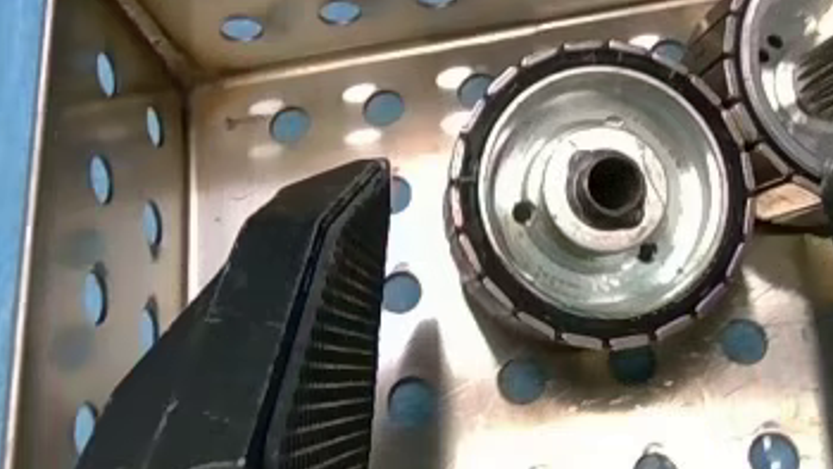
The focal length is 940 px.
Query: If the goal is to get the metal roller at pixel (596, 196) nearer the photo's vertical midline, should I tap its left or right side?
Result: right
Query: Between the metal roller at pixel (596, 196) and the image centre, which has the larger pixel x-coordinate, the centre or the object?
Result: the object
